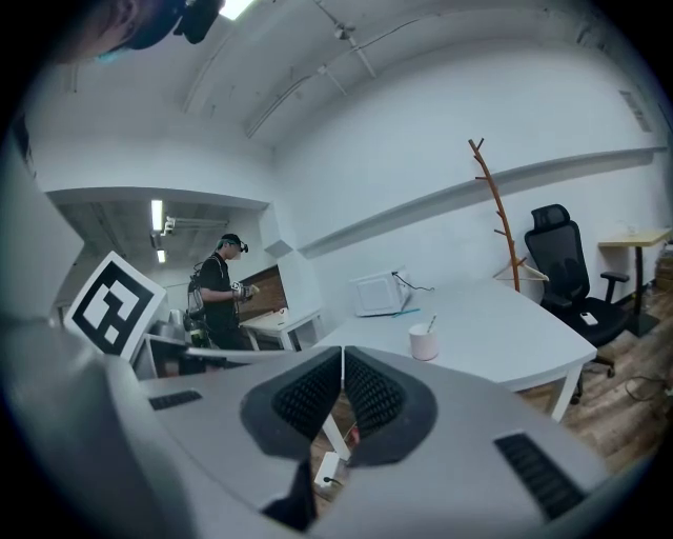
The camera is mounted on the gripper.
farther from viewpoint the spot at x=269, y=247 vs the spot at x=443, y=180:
the spot at x=269, y=247
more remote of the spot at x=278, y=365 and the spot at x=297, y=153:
the spot at x=297, y=153
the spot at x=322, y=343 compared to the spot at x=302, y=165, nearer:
the spot at x=322, y=343
